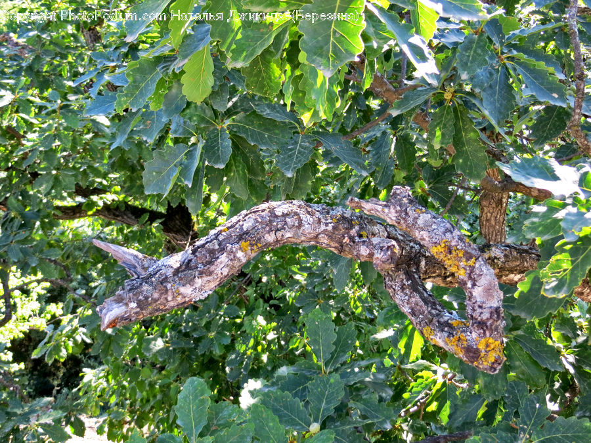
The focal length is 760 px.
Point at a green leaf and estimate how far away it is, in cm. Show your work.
Pixel: (543, 174)
Edges: (496, 163), (578, 183)
Apparent size = √((578 - 496)² + (183 - 163)²) = 84 px
True size ≈ 10.1 cm
Depth = focal length · true size / apparent size = 760 · 10.1 / 84 = 91.4 cm
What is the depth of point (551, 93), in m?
1.083
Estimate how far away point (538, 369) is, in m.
1.120
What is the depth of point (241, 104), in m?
1.204
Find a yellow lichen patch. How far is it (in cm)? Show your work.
Pixel: (452, 258)
Edges: (433, 246), (467, 267)
Apparent size = √((467 - 433)² + (267 - 246)²) = 40 px
True size ≈ 5.3 cm
Depth = focal length · true size / apparent size = 760 · 5.3 / 40 = 100.7 cm
